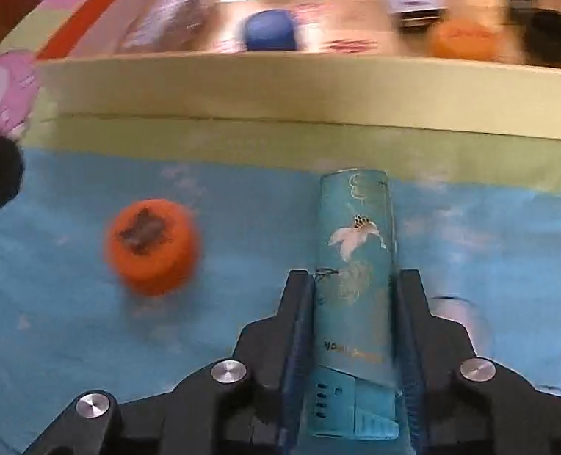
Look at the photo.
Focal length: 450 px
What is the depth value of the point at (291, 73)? around 15.1 centimetres
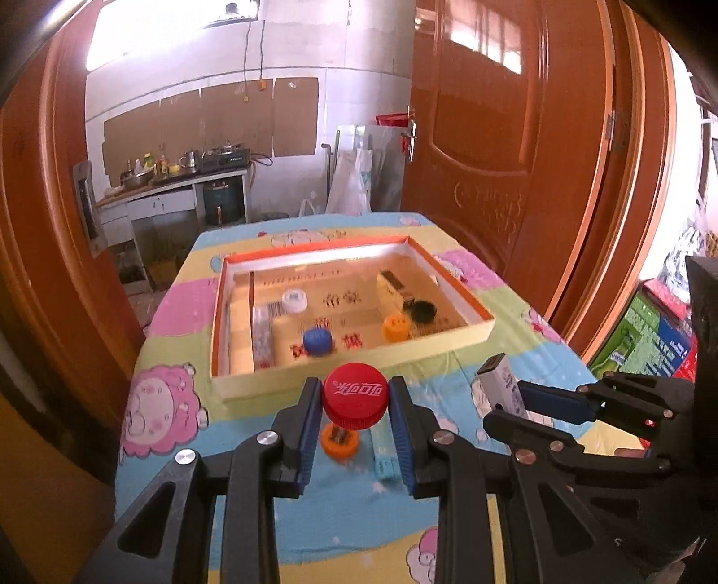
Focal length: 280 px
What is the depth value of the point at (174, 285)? around 36.8 centimetres
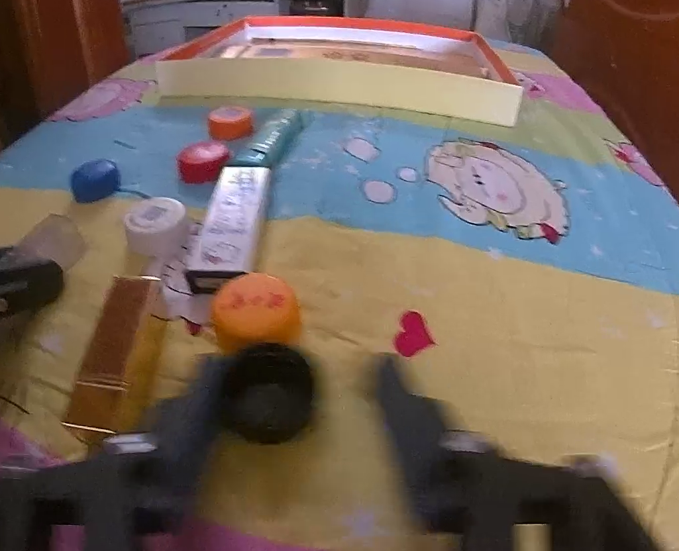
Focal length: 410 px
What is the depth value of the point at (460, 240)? around 17.9 centimetres
